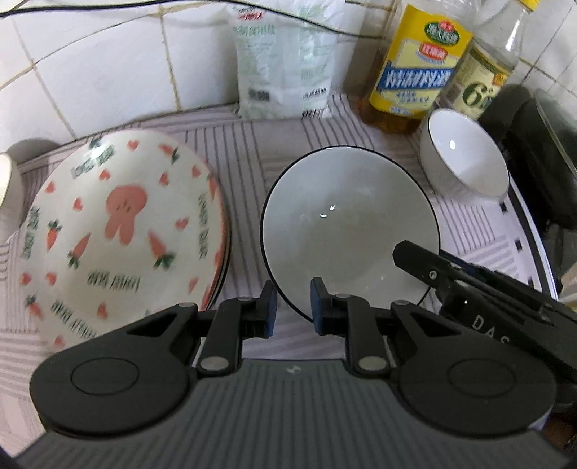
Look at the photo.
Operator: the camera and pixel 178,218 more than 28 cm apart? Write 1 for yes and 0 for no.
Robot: 0
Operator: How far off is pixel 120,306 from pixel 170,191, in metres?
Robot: ~0.100 m
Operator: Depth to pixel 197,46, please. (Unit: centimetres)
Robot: ~21.2 cm
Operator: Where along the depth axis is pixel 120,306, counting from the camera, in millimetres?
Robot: ~168 mm
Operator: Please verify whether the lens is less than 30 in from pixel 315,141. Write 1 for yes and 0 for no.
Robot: 1
